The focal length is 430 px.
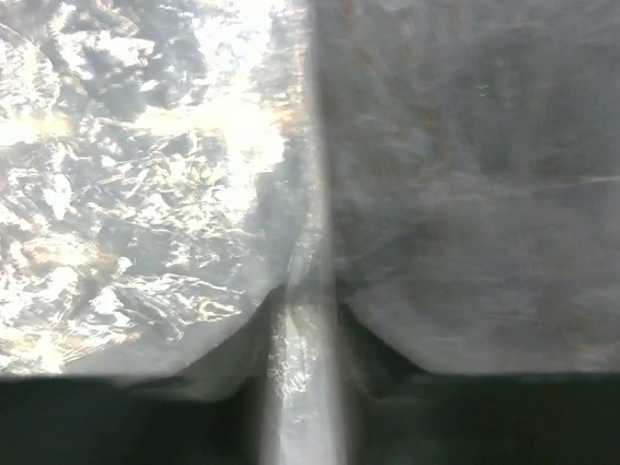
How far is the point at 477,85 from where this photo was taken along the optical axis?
0.373ft

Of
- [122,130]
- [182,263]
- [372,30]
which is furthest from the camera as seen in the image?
[182,263]

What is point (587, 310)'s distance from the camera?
0.140m

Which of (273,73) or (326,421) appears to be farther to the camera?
(326,421)

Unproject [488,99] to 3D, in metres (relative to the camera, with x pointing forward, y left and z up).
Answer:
(0.115, -0.048, 0.036)

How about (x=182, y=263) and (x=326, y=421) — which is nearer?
(x=182, y=263)

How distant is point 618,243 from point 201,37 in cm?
13.6

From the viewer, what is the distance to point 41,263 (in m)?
0.166

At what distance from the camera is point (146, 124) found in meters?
0.132

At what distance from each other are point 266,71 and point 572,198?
0.095m

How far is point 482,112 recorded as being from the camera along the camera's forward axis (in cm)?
11.7

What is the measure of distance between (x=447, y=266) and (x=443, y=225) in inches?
0.59

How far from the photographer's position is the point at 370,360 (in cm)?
8.9

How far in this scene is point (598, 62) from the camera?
107 mm

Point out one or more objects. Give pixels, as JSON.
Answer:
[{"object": "film", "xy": [126, 198]}]

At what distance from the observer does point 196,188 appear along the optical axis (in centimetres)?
14.0

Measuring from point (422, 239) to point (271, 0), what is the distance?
81 millimetres

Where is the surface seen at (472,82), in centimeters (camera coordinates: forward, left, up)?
(11.4, -4.3, 4.0)
